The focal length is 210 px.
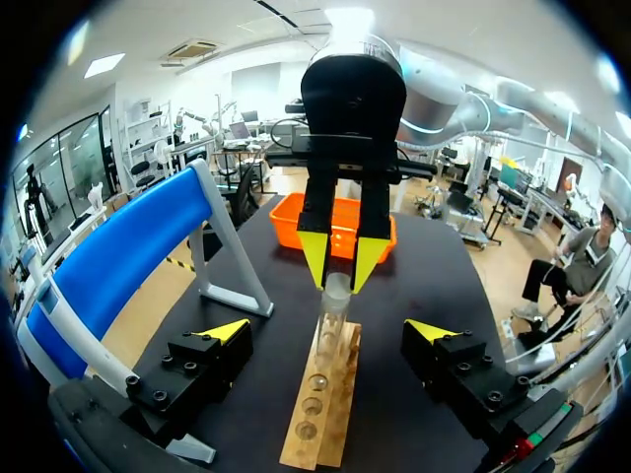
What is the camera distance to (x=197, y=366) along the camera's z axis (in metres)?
0.055

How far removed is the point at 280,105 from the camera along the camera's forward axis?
440.5 centimetres

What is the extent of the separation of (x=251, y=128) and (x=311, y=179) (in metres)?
5.645

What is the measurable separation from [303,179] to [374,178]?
306.5 cm

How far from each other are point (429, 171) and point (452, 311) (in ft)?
1.169

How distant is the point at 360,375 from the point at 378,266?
265 millimetres

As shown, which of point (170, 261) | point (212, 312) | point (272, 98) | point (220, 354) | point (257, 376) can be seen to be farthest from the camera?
point (272, 98)

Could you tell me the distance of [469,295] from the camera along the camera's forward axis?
40.9 centimetres

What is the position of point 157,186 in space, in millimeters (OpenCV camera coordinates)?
(-176, -63, 160)

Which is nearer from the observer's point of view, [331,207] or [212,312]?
[331,207]

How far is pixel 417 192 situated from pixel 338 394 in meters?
3.359

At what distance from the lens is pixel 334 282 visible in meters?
0.138

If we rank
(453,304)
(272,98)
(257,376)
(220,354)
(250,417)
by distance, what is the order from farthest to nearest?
(272,98) > (453,304) > (257,376) > (250,417) > (220,354)

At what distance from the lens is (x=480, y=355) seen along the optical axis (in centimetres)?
5.5

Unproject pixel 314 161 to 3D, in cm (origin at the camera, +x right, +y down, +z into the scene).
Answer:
(-0.9, -6.4, 14.8)

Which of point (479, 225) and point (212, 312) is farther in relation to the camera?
point (479, 225)

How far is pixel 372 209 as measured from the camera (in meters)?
0.137

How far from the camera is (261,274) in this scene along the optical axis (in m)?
0.439

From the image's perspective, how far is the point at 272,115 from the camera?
459.1cm

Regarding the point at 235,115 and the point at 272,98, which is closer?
the point at 235,115

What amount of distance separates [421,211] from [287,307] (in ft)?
8.318

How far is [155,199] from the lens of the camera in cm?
15.5

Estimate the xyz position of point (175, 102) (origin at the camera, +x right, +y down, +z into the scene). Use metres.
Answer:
(-3.427, -3.275, 2.954)
